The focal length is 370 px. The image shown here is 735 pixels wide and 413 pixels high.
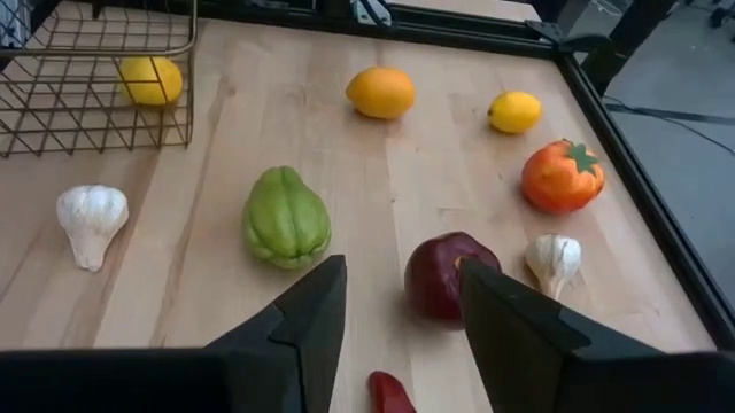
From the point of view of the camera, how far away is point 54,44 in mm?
445

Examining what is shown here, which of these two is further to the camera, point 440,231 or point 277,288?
point 440,231

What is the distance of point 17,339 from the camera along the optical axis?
0.261m

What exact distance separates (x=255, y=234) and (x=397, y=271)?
0.131 metres

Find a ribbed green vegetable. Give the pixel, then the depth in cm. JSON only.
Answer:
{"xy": [285, 216], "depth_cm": 29.0}

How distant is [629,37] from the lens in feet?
5.596

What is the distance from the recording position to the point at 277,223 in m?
0.288

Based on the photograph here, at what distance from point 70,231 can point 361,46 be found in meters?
0.428

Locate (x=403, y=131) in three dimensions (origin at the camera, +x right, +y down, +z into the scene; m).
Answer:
(0.040, -0.094, 0.454)

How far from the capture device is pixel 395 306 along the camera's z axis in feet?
1.054

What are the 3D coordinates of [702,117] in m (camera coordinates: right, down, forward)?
(2.025, -0.555, 2.250)

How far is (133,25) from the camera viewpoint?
491 millimetres

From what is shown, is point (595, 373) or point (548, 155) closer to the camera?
point (595, 373)

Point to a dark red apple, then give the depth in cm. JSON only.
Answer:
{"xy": [442, 275], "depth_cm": 26.1}

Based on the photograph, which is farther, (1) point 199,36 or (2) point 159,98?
(1) point 199,36

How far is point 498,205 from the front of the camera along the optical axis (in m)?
0.408

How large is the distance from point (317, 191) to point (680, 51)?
3554 millimetres

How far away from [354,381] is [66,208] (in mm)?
260

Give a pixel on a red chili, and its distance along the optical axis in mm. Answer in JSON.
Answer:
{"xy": [391, 394], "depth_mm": 260}

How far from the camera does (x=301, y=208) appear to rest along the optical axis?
0.298 meters
